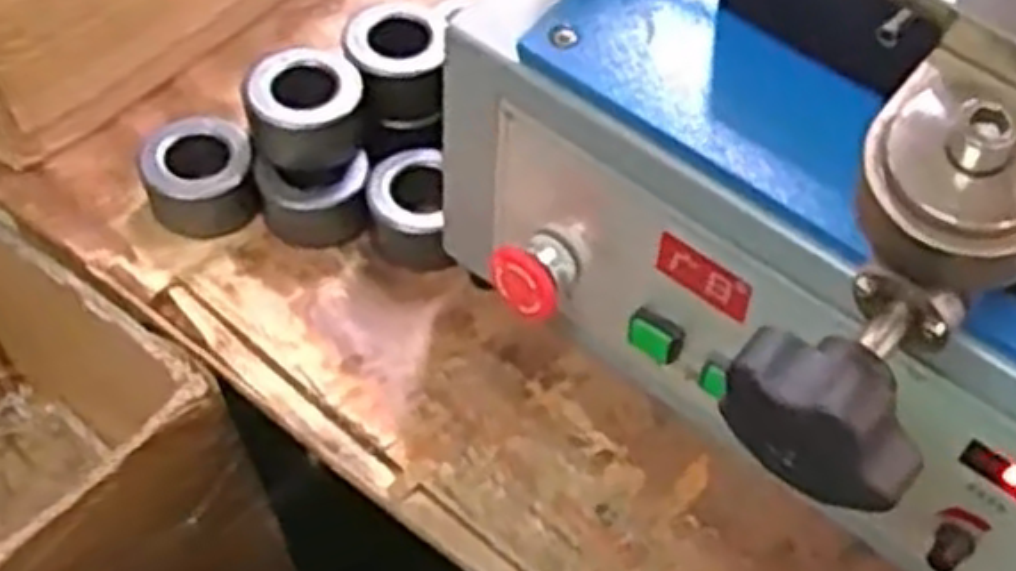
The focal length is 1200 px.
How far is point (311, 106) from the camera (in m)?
0.641
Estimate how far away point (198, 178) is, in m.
0.651
